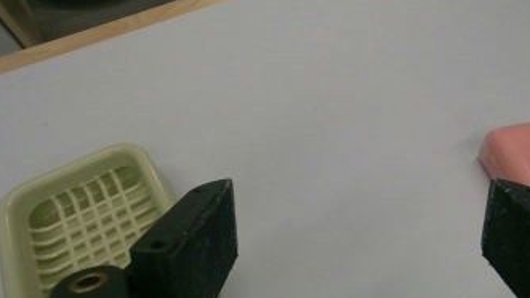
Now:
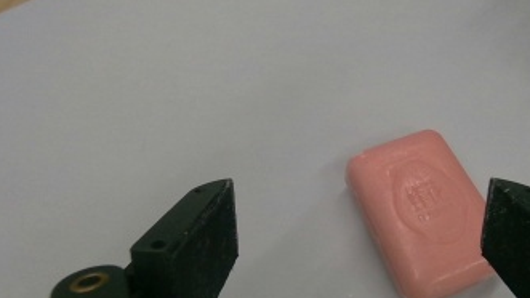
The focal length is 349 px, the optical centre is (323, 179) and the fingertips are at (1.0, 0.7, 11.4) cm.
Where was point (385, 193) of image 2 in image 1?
[520, 155]
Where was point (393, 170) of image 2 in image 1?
[525, 142]
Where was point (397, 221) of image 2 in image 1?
out of view
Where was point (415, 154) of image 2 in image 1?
out of view
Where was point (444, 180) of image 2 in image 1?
out of view
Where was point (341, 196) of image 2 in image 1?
[472, 164]
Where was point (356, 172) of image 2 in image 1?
[496, 140]
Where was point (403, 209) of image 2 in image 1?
out of view
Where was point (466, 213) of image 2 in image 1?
out of view
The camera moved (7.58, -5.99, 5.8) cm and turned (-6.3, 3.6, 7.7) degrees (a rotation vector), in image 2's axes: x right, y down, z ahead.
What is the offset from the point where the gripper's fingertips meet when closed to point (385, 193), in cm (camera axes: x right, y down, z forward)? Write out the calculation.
Match in image 1: (520, 155)
Lens distortion: small
With the camera's turn undone = (520, 155) rotated by (6.3, -3.6, -7.7) degrees = (488, 93)
Disparity in x = 488 − 385 = 103 px
Pixels from centre = 488 − 323 = 165 px
Depth = (focal length × move right − pixels from centre × move ahead) / disparity = (349 × 7.58 − 165 × 5.8) / 103 = (2645.42 − 957) / 103 = 1688.42 / 103 = 16.4 cm
Right of the camera = (x − centre x) × depth / focal length = (385 − 323) × 16.4 / 349 = 2.9 cm
Down from the camera = (y − centre y) × depth / focal length = (193 − 179) × 16.4 / 349 = 0.7 cm
From the fingertips = (right, down, depth) − fingertips = (2.9, 0.7, 16.4) − (1.0, 0.7, 11.4) = (1.9, 0.0, 5.0) cm
Between the fingers? no
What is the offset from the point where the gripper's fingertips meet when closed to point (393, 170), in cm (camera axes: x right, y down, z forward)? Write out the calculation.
Match in image 1: (525, 142)
Lens distortion: small
With the camera's turn undone = (525, 142) rotated by (6.3, -3.6, -7.7) degrees = (492, 79)
Disparity in x = 492 − 393 = 99 px
Pixels from centre = 492 − 323 = 169 px
Depth = (focal length × move right − pixels from centre × move ahead) / disparity = (349 × 7.58 − 169 × 5.8) / 99 = (2645.42 − 980.2) / 99 = 1665.22 / 99 = 16.8 cm
Right of the camera = (x − centre x) × depth / focal length = (393 − 323) × 16.8 / 349 = 3.4 cm
Down from the camera = (y − centre y) × depth / focal length = (170 − 179) × 16.8 / 349 = -0.4 cm
From the fingertips = (right, down, depth) − fingertips = (3.4, -0.4, 16.8) − (1.0, 0.7, 11.4) = (2.4, -1.1, 5.4) cm
Between the fingers? no
